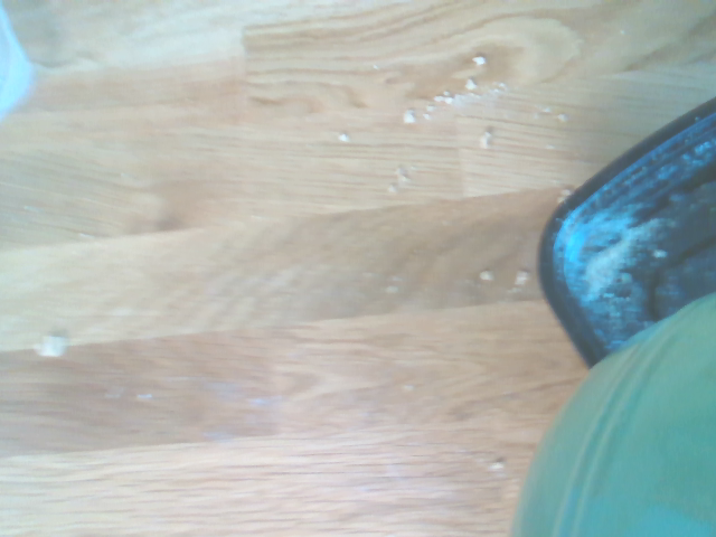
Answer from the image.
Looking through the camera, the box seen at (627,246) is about 28.5 centimetres away.
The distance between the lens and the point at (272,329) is 30.8 centimetres.
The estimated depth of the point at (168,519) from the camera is 30.0 centimetres.
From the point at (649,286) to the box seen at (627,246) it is 1.9 centimetres.
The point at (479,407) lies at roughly 29.0 centimetres from the camera.
